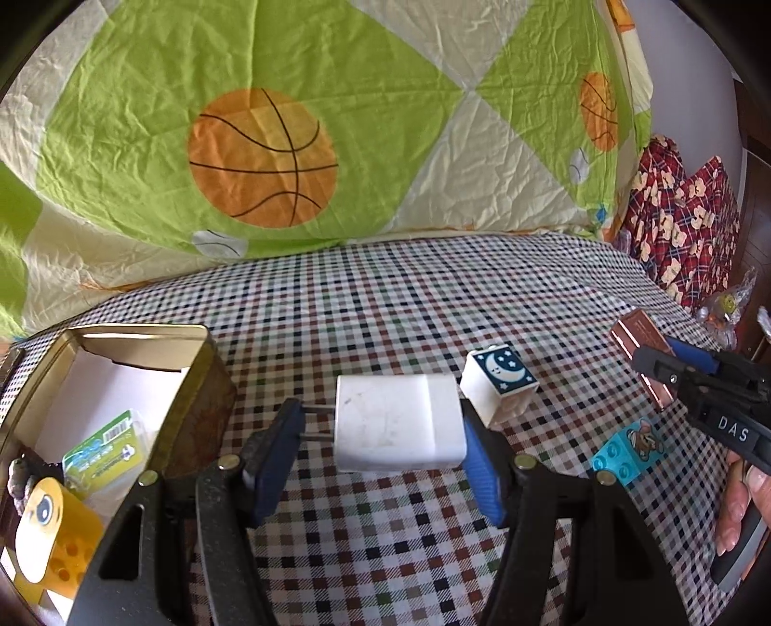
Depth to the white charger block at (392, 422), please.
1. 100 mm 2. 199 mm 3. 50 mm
1
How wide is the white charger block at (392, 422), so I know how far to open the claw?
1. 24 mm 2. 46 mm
2
